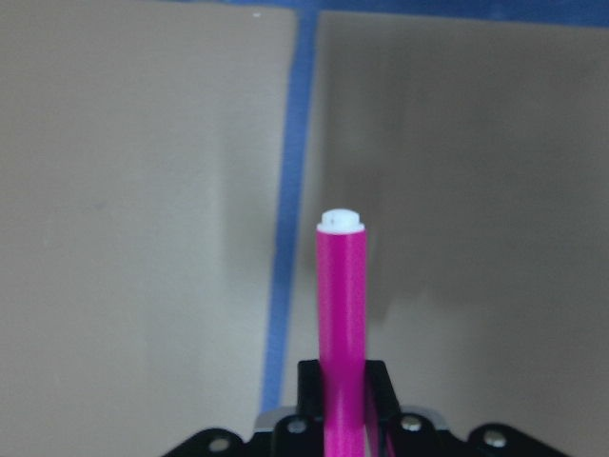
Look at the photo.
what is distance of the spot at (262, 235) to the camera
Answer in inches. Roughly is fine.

8 inches

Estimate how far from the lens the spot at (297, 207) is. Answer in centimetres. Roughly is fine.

20 centimetres

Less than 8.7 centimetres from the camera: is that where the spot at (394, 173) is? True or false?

False

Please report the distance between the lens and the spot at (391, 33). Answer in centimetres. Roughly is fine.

18 centimetres

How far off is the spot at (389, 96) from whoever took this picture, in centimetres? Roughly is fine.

19 centimetres

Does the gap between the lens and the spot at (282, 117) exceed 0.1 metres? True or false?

True

